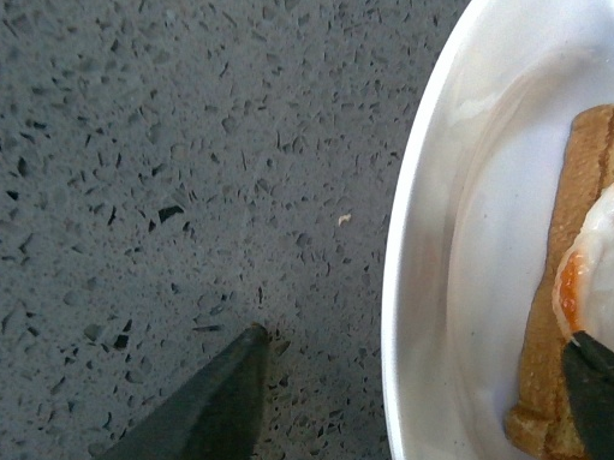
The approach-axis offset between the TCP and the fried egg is 3.4 cm.
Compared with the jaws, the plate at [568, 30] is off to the right.
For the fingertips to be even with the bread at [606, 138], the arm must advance 6.8 cm.
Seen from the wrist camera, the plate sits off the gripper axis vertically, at 5.5 cm up.
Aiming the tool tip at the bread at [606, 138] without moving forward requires 6.6 cm to the right and 2.3 cm up.
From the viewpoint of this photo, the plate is 12.8 cm away.
